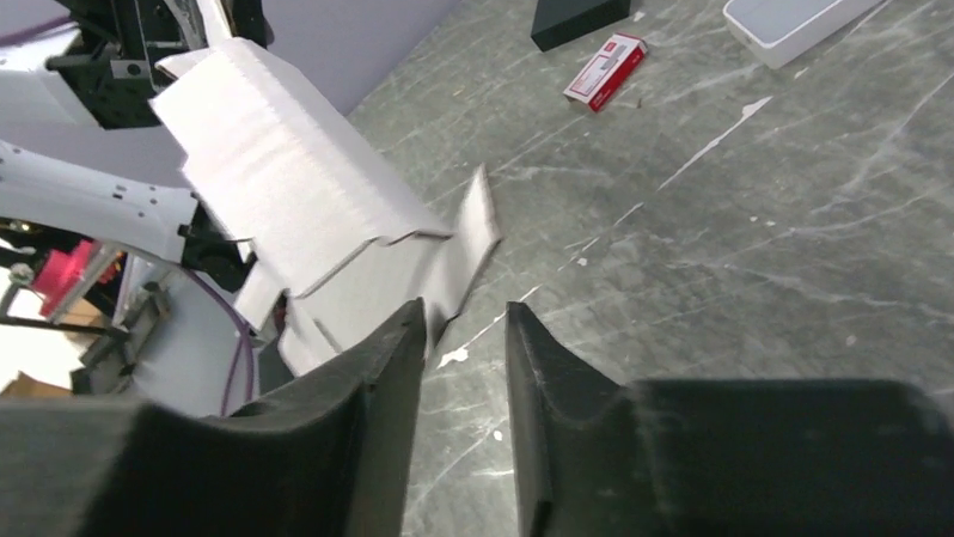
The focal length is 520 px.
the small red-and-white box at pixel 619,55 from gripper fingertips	15.2 inches
